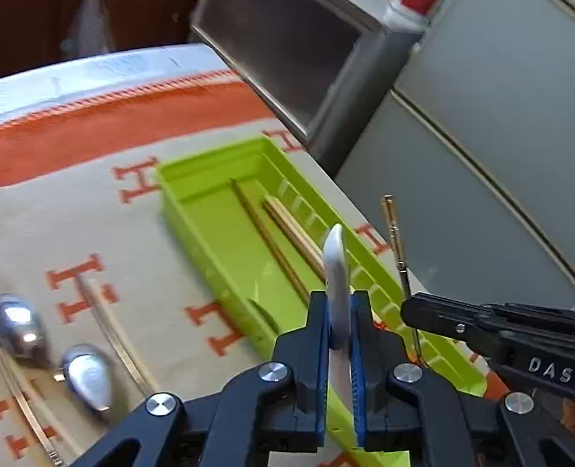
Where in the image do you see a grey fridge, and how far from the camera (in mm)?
(567,80), 379 mm

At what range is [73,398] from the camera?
187 millimetres

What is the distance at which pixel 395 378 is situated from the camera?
77 millimetres

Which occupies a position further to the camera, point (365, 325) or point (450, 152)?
point (450, 152)

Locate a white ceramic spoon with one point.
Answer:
(337, 278)

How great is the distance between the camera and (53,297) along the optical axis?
22.0cm

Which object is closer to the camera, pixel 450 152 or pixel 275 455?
pixel 275 455

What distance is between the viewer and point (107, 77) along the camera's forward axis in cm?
37.1

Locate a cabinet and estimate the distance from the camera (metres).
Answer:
[275,27], 0.723 metres

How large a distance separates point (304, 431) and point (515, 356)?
0.105 m

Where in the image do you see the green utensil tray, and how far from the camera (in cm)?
(211, 226), 30.2 cm

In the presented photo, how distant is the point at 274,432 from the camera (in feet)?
0.225

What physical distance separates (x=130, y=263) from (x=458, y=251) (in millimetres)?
588

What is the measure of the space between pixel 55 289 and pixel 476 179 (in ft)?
2.032

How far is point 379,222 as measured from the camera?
75.4cm

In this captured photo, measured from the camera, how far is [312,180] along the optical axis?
379mm

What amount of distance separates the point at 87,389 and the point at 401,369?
0.621 ft

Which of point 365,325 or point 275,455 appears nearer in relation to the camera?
point 365,325

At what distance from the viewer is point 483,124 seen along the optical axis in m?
0.515

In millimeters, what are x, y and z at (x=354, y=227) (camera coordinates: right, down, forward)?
(67, -6, 358)

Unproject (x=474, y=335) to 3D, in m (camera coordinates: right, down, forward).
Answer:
(0.089, 0.051, 0.152)
